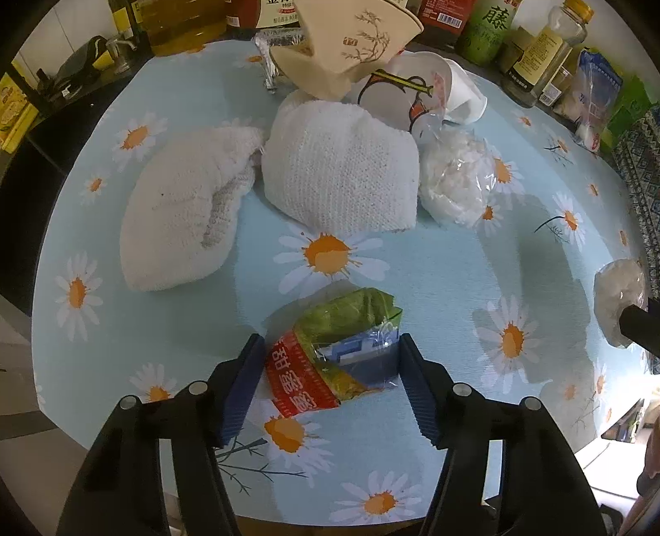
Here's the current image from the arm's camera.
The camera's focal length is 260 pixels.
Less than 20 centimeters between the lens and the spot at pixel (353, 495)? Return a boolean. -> true
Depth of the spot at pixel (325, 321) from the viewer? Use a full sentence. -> The distance from the camera to the spot at pixel (325, 321) is 11.0 centimeters.
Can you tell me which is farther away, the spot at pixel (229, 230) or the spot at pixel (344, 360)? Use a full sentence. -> Of the pair the spot at pixel (229, 230) and the spot at pixel (344, 360), the one farther out is the spot at pixel (229, 230).
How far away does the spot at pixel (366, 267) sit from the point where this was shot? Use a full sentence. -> From the viewpoint of this photo, the spot at pixel (366, 267) is 13.7 centimeters away.
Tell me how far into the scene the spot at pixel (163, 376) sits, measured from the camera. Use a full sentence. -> Seen from the camera, the spot at pixel (163, 376) lies at a depth of 11.2 centimeters.
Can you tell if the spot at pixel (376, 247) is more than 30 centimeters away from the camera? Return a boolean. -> false
